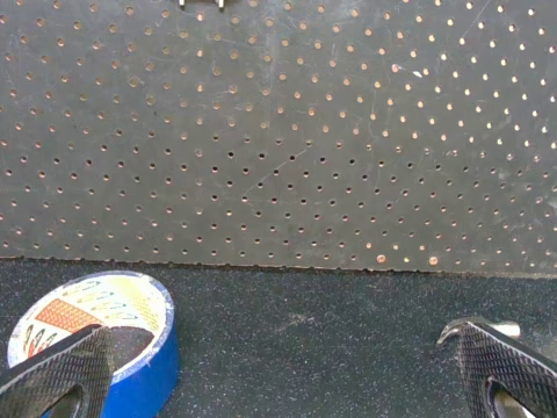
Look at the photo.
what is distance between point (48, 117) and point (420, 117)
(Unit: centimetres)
It comes to 29.9 cm.
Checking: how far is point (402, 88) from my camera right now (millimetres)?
The depth is 304 mm.
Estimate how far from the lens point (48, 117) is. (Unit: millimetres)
302 mm or so.
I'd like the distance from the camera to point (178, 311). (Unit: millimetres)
Approximately 301 mm.
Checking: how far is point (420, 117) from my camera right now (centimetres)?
About 31.3 cm.
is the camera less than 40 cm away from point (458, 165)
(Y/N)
Y
